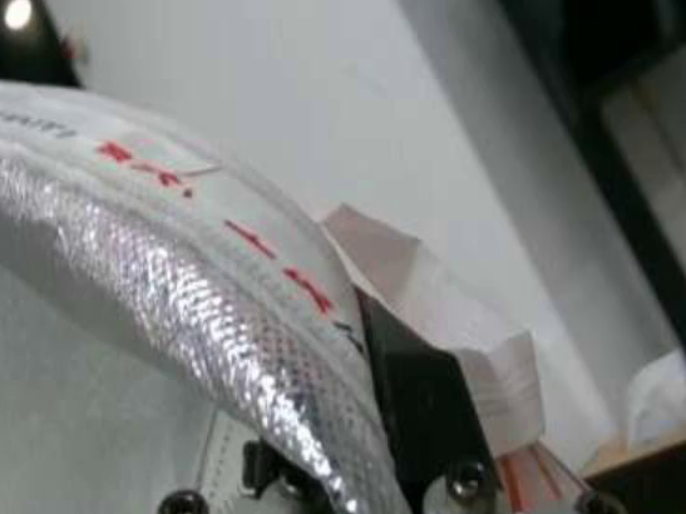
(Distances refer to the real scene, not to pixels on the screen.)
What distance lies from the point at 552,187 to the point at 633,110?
0.810ft

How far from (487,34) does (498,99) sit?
0.094 meters

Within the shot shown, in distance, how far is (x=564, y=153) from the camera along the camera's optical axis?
1018mm

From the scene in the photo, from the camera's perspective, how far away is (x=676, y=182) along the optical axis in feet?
3.589

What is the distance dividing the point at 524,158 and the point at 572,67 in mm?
120

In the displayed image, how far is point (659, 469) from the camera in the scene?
74.0cm

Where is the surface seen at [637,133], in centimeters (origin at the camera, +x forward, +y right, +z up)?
(109.4, 50.4, 15.7)

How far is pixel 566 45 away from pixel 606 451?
45.5 cm

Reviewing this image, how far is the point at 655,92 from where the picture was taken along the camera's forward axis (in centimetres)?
115.0

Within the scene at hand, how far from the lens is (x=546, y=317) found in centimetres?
90.8

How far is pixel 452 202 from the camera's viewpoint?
98.3cm

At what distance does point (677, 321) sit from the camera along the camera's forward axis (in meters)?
0.924

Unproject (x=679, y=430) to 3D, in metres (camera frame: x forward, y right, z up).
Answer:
(0.744, 0.400, -0.157)

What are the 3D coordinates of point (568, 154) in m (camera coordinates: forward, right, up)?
(1.020, 0.361, 0.121)

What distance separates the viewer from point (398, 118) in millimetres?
1027

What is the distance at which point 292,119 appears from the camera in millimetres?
1155
